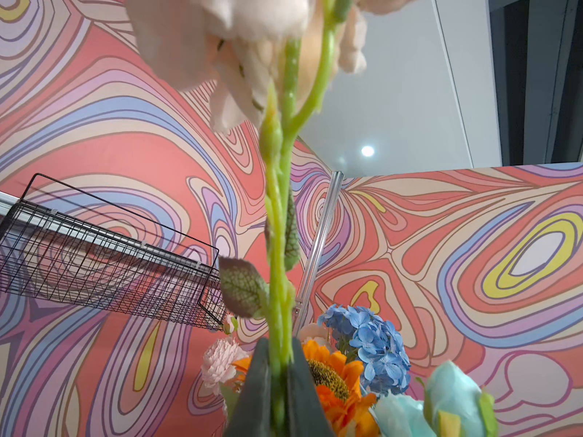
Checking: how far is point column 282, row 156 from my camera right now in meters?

0.07

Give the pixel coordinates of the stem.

column 278, row 226

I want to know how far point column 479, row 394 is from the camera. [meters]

0.10

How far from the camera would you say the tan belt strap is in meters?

Not in the image.

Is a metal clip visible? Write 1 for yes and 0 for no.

0

